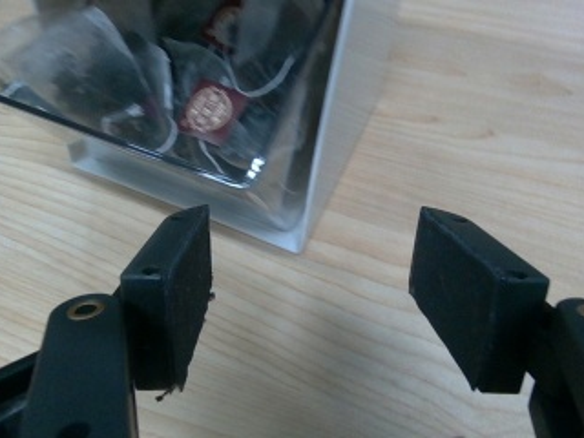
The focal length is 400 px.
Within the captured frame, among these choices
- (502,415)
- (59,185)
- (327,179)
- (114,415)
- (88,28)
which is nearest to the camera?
(114,415)

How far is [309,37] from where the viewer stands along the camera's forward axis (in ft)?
0.399

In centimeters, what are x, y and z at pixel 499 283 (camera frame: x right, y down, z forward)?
(3.6, 1.1, 7.1)

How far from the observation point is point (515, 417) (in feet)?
0.479

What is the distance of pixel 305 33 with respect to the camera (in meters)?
0.124

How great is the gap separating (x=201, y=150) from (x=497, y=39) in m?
0.278

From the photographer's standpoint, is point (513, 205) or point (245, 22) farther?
point (513, 205)

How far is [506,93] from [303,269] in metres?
0.190

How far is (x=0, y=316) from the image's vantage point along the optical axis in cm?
15.9

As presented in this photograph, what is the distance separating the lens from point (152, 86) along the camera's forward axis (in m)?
0.125

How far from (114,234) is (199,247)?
11.3cm

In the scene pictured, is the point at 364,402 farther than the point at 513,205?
No

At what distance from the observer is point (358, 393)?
149 mm

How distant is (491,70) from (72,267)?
28.8 cm

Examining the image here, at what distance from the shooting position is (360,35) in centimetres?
14.3

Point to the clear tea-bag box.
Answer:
[316,137]

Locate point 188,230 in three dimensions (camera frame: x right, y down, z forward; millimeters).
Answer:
(-23, 3, 88)

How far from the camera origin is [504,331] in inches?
2.88
